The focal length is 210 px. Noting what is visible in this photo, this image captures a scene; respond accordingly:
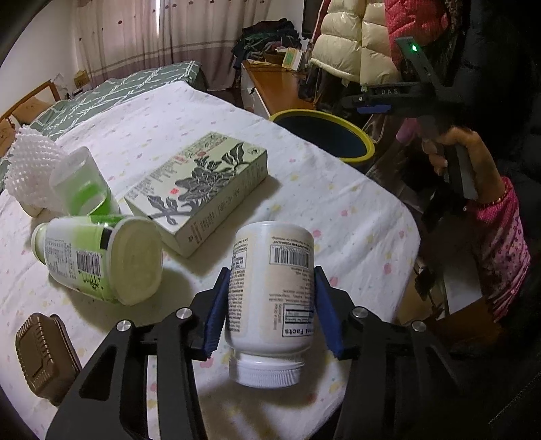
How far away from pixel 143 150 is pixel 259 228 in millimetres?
231

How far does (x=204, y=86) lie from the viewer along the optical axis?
5.851ft

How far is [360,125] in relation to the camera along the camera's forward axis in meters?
0.574

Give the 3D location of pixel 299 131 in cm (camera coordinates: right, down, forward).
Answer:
(8.1, -23.4, 49.2)

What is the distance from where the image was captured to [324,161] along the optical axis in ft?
0.778

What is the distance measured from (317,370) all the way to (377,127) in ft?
1.899

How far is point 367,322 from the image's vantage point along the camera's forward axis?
6.6cm

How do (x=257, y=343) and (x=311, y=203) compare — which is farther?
(x=311, y=203)

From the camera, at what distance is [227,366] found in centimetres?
10.4

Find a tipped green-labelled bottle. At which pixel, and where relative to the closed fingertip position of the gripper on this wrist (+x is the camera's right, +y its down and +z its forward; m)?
(101, 261), offset (-0.081, -0.016, -0.055)

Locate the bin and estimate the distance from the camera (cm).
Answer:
[338,118], 45.6 cm

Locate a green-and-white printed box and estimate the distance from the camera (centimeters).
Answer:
[203,190], 14.8 centimeters

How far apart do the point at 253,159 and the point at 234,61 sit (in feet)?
9.710

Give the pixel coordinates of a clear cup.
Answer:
(81, 186)

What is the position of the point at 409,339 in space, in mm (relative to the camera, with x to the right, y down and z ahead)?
(52, 43, 54)

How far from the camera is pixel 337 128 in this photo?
471mm

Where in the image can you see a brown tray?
[44,355]

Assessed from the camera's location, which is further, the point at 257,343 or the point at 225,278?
the point at 225,278

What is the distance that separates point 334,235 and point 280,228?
8.7 centimetres

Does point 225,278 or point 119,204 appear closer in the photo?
point 225,278

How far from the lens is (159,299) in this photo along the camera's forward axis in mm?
125

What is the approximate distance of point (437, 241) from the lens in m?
0.570

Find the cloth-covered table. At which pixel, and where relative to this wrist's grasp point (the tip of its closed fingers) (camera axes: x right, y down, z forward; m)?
(338, 210), offset (0.068, -0.047, 0.061)
